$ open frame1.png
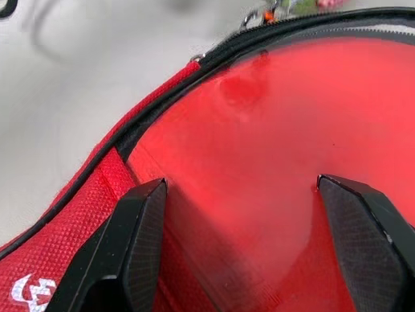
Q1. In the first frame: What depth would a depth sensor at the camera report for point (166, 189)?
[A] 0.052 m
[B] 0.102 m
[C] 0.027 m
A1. [B]

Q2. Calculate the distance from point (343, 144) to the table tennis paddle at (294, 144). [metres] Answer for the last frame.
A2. 0.018 m

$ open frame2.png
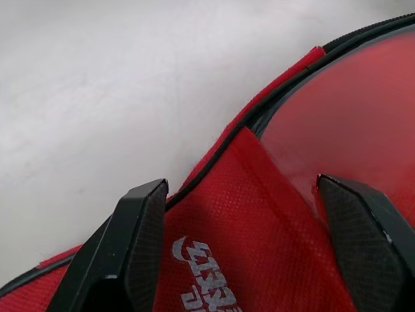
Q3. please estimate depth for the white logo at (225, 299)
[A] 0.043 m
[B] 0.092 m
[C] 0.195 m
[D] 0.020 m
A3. [B]

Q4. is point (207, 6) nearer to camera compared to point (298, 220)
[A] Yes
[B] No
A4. [B]

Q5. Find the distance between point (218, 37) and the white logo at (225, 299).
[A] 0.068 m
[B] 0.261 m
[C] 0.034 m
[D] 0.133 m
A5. [D]

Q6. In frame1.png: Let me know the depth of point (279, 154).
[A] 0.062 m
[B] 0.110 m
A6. [B]

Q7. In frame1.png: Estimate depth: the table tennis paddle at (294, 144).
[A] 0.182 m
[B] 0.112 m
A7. [B]

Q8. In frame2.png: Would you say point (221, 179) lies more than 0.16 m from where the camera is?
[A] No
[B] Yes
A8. [A]

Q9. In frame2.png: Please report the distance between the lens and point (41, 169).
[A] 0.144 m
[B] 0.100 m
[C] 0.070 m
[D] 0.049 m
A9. [A]

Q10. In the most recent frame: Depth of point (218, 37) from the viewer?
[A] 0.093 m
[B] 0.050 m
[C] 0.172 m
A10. [C]

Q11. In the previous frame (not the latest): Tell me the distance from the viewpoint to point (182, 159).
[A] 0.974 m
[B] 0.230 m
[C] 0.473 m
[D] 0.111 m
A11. [D]

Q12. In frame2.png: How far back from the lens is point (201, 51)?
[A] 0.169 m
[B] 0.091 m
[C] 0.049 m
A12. [A]

